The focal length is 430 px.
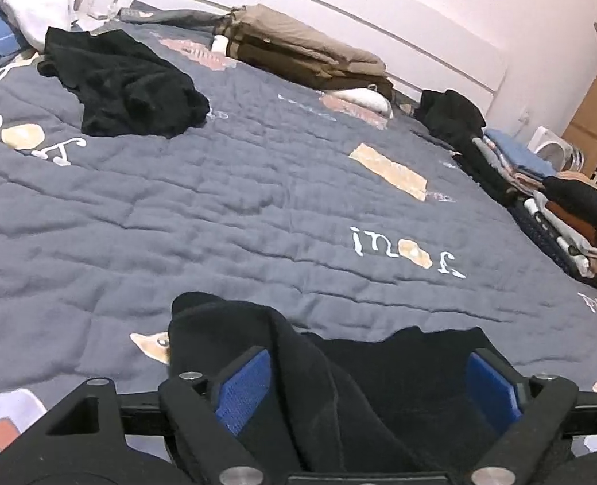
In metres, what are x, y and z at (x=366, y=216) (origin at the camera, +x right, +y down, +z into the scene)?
(0.102, -0.040, 0.638)

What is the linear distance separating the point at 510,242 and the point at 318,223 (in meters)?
0.531

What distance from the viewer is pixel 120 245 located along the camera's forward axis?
1.157ft

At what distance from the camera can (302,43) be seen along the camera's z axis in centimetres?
131.6

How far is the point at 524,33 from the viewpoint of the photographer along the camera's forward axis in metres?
1.632

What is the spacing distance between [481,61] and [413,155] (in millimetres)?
926

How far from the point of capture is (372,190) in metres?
0.766

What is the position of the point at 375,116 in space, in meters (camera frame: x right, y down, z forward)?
(0.257, -0.435, 1.408)

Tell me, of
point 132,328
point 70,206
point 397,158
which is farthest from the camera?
point 397,158

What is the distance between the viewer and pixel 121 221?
0.382 meters

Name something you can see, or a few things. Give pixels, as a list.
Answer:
- black garment (334,389)

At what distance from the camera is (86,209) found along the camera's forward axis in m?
0.373

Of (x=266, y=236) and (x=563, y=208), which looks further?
(x=563, y=208)

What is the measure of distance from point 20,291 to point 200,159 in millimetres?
346

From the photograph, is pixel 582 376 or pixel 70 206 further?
pixel 582 376

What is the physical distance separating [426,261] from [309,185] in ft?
0.694

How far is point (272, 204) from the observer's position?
55.6cm

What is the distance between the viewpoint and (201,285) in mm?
357
